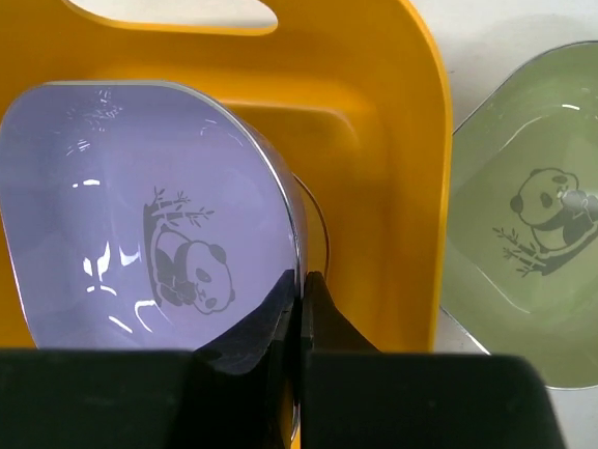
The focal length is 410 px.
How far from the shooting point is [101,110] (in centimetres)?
16.2

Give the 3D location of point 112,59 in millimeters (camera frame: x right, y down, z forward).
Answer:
(-92, -81, 204)

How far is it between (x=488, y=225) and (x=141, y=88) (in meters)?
0.182

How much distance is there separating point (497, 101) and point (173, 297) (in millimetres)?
190

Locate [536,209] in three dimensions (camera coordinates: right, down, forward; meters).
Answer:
(0.128, -0.008, 0.213)

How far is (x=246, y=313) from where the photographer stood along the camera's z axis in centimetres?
17.6

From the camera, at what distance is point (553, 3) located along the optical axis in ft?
0.649

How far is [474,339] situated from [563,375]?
0.055 m

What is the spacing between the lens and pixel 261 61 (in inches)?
7.80

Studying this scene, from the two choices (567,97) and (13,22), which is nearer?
(13,22)

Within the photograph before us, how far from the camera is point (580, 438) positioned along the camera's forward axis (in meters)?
0.227

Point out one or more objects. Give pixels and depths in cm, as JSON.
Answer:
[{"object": "lavender plate", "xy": [134, 221], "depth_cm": 18.3}, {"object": "yellow bin", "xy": [377, 138], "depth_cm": 20.9}]

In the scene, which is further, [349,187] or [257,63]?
[349,187]

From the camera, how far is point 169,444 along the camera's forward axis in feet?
0.099

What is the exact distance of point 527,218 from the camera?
0.214 m

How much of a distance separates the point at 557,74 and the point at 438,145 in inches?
5.29

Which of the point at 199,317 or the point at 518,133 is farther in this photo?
the point at 518,133

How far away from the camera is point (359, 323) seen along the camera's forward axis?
0.756ft
